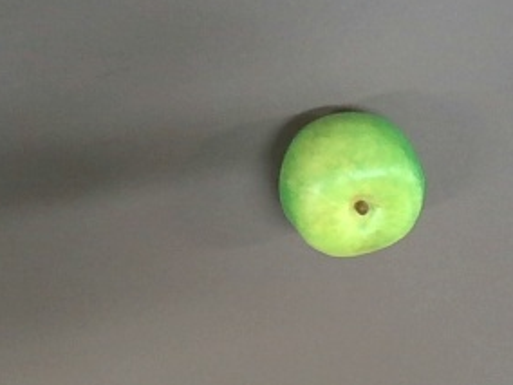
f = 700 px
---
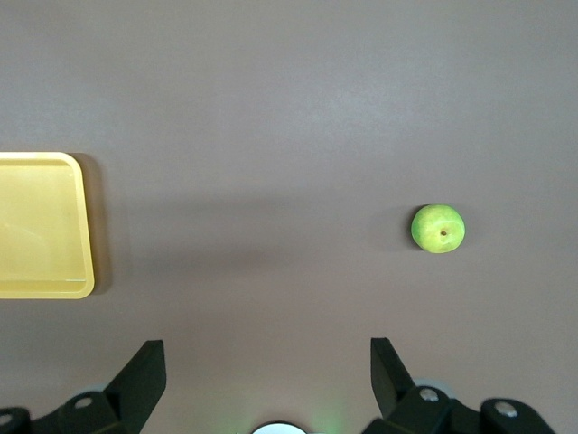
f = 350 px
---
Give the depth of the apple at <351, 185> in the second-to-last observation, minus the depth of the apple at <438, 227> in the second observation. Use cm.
-18.0 cm
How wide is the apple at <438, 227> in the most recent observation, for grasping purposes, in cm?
8.5 cm
